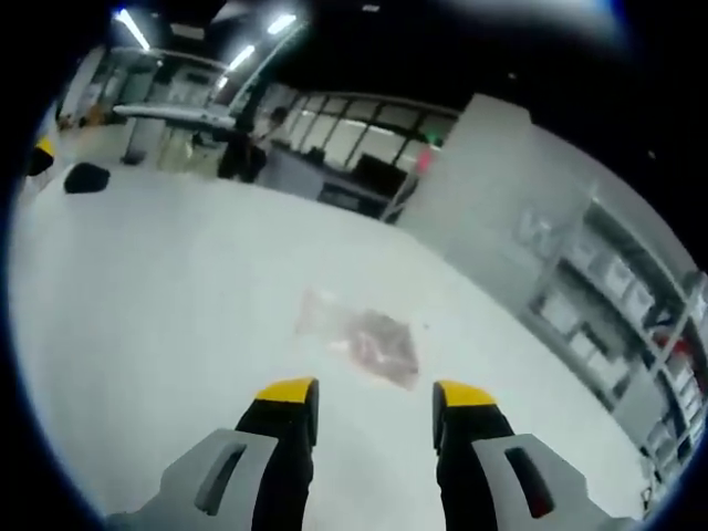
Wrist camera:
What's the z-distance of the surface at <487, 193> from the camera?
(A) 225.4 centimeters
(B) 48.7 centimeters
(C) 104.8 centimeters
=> A
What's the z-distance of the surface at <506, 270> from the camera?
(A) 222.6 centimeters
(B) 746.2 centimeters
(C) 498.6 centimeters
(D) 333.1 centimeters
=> A
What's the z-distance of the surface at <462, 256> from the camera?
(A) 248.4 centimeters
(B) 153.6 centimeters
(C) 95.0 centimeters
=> A
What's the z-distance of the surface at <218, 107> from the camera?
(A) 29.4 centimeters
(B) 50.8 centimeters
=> A
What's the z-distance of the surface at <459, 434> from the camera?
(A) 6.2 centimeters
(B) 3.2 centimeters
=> A
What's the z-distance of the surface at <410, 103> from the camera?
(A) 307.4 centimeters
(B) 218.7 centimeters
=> A
